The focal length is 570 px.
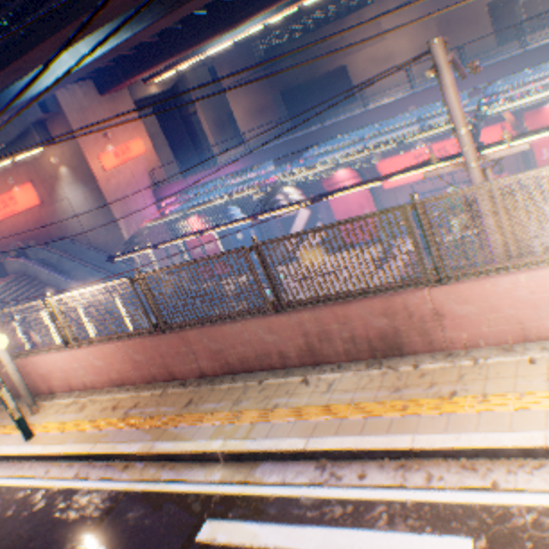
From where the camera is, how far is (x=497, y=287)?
25.1ft

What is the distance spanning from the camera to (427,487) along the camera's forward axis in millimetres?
6425

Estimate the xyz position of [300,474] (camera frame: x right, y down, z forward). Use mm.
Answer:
(287, 2526, 7335)

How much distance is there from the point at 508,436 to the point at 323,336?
322 cm

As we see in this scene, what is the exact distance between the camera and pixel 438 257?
774 centimetres

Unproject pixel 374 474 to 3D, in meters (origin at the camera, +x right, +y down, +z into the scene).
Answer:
(1.12, 2.34, 6.87)

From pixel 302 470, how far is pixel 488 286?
335 cm

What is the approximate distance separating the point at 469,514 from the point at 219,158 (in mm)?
52977

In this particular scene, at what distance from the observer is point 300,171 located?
2185 centimetres

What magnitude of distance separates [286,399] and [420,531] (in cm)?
321

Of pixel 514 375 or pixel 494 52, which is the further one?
pixel 494 52

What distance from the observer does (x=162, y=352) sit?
10.6 m

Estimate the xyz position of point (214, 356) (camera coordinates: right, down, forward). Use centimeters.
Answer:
(-111, 145, 1010)

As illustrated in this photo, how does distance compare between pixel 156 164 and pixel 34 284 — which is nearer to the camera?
pixel 34 284

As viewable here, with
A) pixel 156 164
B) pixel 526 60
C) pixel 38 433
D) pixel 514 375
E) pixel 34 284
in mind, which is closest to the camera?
pixel 514 375

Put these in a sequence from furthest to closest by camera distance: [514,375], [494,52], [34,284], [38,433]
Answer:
[494,52]
[34,284]
[38,433]
[514,375]

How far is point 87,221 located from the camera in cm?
3563

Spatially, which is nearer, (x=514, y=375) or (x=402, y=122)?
(x=514, y=375)

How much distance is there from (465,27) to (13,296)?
126 feet

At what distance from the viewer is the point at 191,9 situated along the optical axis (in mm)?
20492

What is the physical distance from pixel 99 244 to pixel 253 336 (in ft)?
94.8

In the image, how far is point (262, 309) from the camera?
9.20m

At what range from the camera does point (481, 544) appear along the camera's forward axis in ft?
18.2
